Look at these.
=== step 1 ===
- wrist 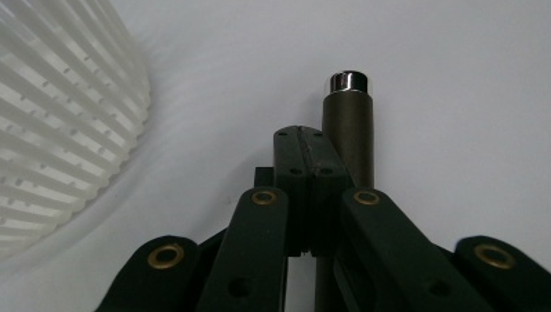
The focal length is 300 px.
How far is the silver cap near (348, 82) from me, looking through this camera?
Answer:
The photo places the silver cap near (348, 82) at a depth of 10 cm.
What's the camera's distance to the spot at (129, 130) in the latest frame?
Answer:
The z-distance from the camera to the spot at (129, 130) in the latest frame is 12 cm.
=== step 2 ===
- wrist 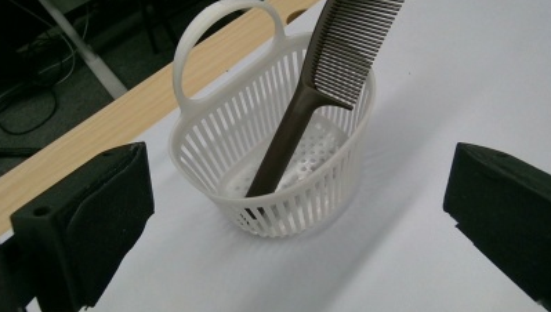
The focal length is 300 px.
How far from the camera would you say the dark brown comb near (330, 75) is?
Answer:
The dark brown comb near (330, 75) is at a depth of 20 cm.
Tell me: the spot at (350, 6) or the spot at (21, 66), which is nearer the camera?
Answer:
Between the spot at (350, 6) and the spot at (21, 66), the one more in the foreground is the spot at (350, 6).
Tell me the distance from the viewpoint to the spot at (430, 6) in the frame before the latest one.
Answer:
Seen from the camera, the spot at (430, 6) in the frame before the latest one lies at a depth of 15 cm.
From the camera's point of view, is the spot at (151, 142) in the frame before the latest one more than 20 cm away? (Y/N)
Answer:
N
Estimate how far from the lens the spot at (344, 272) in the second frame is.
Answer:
Seen from the camera, the spot at (344, 272) in the second frame lies at a depth of 21 cm.
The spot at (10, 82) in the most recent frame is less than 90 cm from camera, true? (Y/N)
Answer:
N
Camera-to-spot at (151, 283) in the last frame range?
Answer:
The spot at (151, 283) in the last frame sits 23 cm from the camera.
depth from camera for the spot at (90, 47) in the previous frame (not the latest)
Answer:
Judging by eye, the spot at (90, 47) in the previous frame (not the latest) is 9 cm from the camera.
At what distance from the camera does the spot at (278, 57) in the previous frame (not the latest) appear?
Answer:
The depth of the spot at (278, 57) in the previous frame (not the latest) is 14 cm.
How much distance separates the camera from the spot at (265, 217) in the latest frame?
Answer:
Seen from the camera, the spot at (265, 217) in the latest frame lies at a depth of 19 cm.
